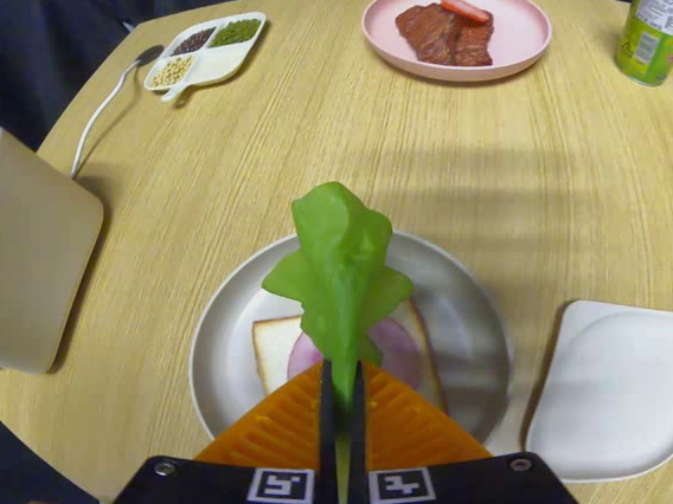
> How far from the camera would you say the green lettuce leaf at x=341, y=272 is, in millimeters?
149 mm
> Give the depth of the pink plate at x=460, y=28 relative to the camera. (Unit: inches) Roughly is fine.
12 in
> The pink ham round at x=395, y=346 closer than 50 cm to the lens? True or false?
true
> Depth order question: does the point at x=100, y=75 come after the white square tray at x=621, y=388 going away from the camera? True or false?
true
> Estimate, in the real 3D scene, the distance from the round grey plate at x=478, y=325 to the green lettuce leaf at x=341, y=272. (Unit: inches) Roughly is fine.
4 in
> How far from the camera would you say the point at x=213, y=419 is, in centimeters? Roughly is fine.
22 cm
